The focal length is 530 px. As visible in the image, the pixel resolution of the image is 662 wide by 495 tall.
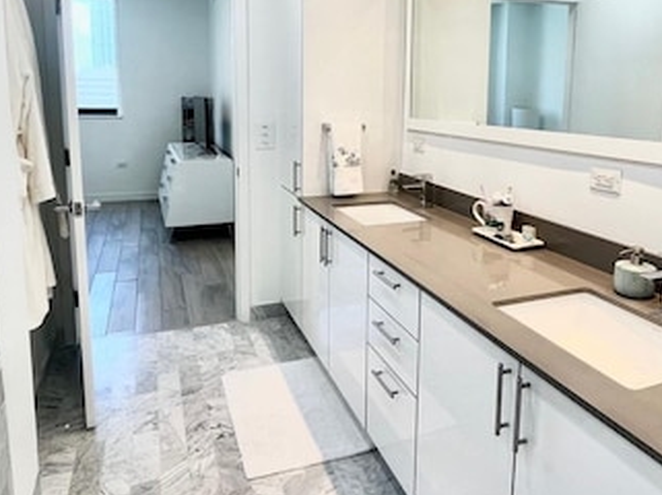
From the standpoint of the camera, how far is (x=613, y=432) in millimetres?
1008

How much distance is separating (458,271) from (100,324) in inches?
104

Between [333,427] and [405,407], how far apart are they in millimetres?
747

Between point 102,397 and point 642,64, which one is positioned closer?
point 642,64

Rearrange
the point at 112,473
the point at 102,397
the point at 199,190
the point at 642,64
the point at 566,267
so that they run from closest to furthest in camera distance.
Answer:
the point at 642,64 → the point at 566,267 → the point at 112,473 → the point at 102,397 → the point at 199,190

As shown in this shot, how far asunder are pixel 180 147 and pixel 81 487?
168 inches

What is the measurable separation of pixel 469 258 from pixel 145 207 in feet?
18.5

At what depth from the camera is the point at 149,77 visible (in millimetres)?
6712

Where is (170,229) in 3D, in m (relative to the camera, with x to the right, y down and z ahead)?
(-1.60, -0.23, 5.58)

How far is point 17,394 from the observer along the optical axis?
6.56 ft

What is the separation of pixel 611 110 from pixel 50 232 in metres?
2.95

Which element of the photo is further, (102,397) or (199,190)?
(199,190)

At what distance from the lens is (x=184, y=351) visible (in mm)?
3287

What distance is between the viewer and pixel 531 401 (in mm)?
1240

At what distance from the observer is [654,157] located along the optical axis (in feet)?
4.99

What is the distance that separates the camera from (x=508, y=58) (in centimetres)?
212

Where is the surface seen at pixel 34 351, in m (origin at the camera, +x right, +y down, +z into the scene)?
(-1.43, 0.47, 2.82)

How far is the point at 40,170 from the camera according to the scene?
2.27 meters

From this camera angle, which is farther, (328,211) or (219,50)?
(219,50)

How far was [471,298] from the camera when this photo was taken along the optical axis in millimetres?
1546

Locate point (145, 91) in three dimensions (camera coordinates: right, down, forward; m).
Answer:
(-2.33, -2.03, 6.76)

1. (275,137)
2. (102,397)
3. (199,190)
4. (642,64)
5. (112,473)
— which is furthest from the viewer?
(199,190)

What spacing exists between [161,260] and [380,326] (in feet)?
10.5
